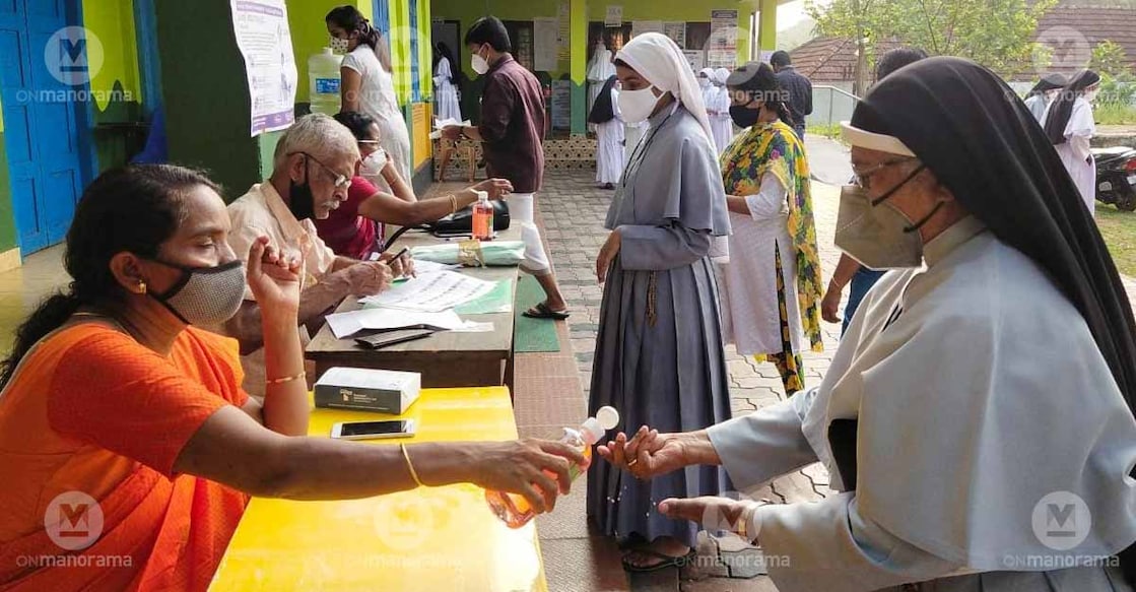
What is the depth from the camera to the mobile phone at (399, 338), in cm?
273.4
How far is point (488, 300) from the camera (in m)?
3.18
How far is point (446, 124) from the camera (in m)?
6.38
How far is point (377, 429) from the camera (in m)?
2.11
